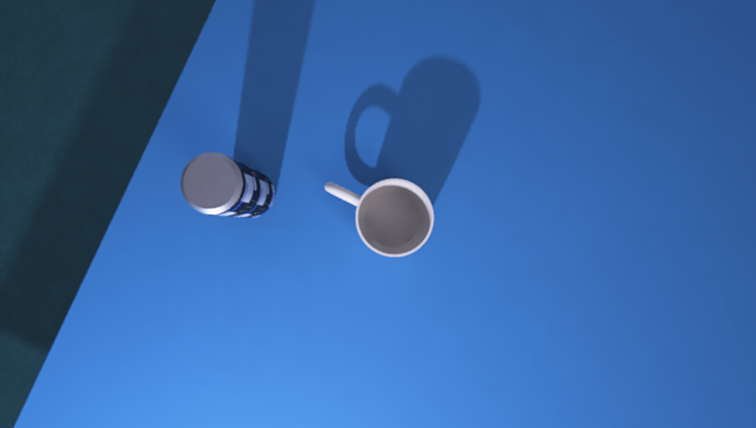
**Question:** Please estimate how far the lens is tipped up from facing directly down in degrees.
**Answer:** approx. 2 degrees

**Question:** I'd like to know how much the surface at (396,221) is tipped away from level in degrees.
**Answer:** approx. 0 degrees

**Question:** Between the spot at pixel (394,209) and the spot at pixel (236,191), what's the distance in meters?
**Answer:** approx. 0.190 m

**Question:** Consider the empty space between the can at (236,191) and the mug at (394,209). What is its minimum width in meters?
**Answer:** approx. 0.060 m

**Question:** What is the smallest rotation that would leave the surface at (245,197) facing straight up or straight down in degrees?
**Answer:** approx. 90 degrees

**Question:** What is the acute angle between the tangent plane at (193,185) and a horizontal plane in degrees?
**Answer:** approx. 0 degrees

